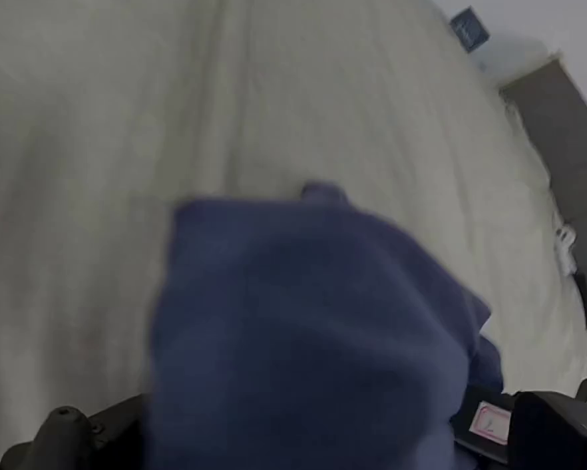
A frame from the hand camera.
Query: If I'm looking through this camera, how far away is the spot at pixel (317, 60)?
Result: 25.3 centimetres.
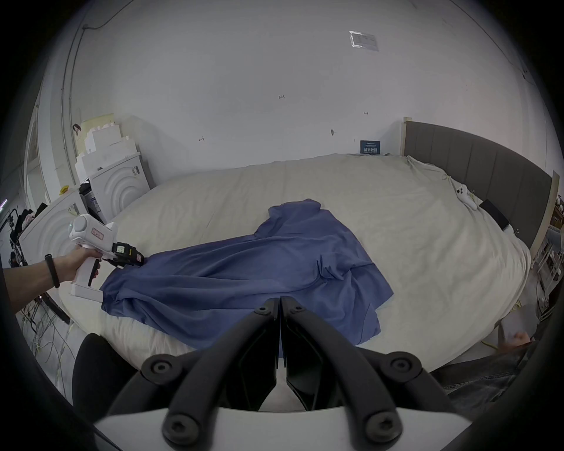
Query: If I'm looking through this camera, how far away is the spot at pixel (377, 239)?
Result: 35.3 centimetres.
